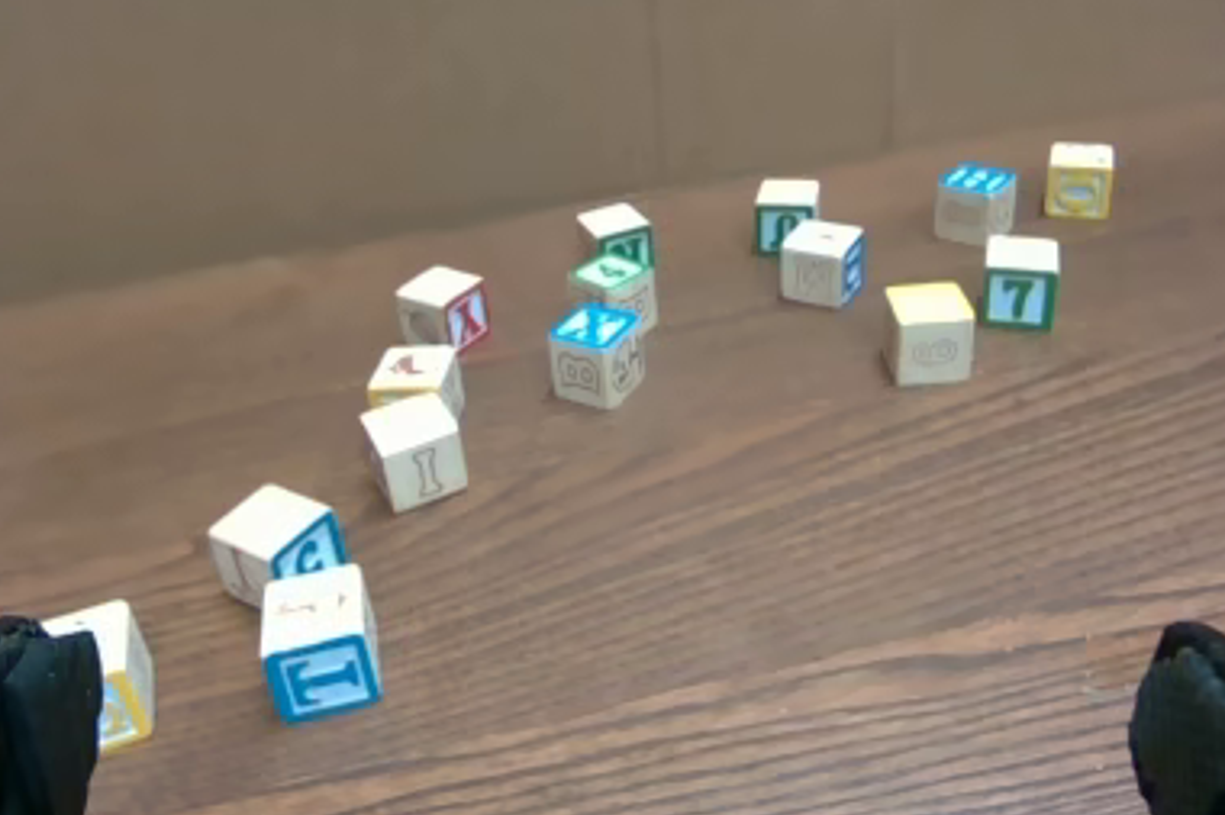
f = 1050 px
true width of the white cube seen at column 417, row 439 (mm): 32
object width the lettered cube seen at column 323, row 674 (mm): 33
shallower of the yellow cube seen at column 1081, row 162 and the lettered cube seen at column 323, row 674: lettered cube
